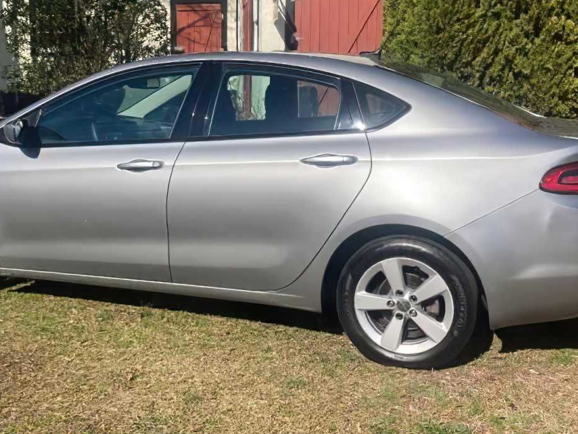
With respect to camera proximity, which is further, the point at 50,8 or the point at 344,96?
the point at 50,8

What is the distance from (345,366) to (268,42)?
298 inches

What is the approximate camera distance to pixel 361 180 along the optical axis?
4293 mm

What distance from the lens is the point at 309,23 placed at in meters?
11.0

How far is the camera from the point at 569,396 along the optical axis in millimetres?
4165

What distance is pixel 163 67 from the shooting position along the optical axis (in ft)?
16.2

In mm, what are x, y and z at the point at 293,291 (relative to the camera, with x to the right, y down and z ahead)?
(20, 379, 4546)

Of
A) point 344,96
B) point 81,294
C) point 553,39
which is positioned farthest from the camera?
point 553,39

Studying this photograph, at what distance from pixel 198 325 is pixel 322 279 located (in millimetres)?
924

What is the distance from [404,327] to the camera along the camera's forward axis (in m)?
4.35

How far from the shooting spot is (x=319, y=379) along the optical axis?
14.0 feet

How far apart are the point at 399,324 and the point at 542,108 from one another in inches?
224

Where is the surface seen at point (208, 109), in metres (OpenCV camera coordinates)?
(-0.43, -0.58, 4.74)

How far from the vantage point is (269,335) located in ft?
16.1

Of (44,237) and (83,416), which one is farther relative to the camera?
(44,237)

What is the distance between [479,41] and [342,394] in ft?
20.4

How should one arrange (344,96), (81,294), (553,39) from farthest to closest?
1. (553,39)
2. (81,294)
3. (344,96)

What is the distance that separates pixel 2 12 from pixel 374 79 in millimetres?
13247

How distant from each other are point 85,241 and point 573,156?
2.59 meters

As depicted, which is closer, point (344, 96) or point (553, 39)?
point (344, 96)

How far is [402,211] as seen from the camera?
4.21 m

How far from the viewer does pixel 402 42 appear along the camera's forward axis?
995 cm

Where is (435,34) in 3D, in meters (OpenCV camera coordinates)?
(1.59, -1.99, 9.67)
